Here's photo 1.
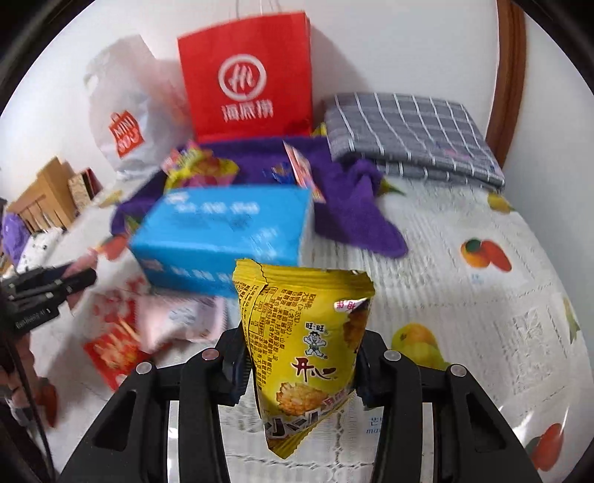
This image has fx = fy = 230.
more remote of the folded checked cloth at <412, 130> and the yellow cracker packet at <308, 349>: the folded checked cloth
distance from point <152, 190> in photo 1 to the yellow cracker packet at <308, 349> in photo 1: 35.3 cm
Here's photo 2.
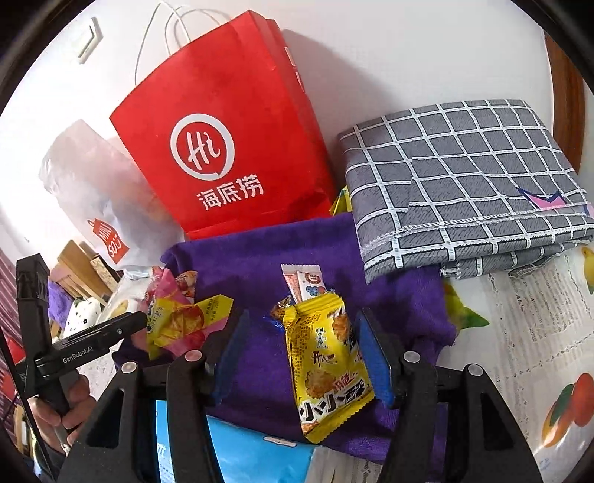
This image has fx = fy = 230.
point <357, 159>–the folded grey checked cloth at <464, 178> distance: 12.4 cm
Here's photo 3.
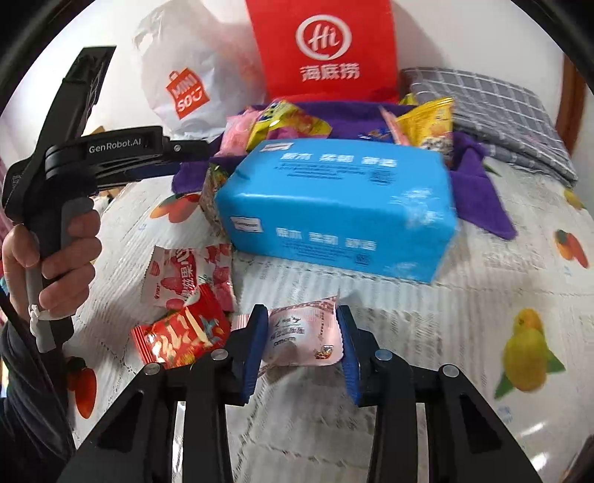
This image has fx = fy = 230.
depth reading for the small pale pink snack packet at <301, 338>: 10.8 cm
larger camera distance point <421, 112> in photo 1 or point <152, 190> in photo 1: point <421, 112> in photo 1
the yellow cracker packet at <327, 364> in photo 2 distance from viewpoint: 10.7 cm
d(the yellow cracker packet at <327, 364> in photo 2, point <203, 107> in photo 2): 24.4 cm
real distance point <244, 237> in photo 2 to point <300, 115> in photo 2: 16.2 cm
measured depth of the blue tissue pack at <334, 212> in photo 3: 12.4 cm
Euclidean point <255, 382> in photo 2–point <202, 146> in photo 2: 24.0 cm
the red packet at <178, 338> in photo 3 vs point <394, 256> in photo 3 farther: point <394, 256> in photo 3
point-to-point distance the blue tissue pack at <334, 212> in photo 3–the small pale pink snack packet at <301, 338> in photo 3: 6.9 cm
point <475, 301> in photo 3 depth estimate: 12.3 cm
